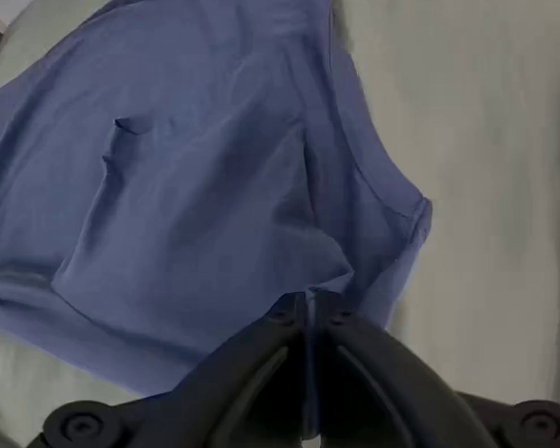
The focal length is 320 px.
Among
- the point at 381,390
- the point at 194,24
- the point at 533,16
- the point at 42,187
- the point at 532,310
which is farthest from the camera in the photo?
the point at 42,187

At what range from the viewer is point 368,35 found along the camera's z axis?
0.200 meters

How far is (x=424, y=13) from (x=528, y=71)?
0.090 meters

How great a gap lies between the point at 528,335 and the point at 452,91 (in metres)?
0.149

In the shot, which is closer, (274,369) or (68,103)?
(274,369)

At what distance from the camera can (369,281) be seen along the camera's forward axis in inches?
6.25

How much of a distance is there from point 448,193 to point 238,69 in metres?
0.176

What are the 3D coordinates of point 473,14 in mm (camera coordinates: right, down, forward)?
(143, -150, 174)

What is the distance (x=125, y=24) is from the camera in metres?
0.295

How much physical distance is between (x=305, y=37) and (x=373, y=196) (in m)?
0.138

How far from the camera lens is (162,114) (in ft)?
0.817

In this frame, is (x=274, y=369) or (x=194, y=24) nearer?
(x=274, y=369)

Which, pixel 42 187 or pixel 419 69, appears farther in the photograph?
pixel 42 187

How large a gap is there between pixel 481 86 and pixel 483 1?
0.090m

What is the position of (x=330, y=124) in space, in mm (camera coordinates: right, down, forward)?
(31, -61, 191)

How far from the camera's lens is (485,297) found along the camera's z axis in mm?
140

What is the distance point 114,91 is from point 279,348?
30.1 cm

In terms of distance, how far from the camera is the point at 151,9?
0.286 m

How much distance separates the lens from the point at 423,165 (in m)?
0.166

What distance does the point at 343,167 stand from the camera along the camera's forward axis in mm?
181

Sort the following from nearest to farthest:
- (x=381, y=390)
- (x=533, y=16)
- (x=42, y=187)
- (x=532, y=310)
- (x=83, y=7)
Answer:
1. (x=381, y=390)
2. (x=532, y=310)
3. (x=533, y=16)
4. (x=42, y=187)
5. (x=83, y=7)

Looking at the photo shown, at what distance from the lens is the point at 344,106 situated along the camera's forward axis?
0.191 m

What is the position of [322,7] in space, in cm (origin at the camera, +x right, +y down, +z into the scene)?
(3.2, -17.3, 21.7)
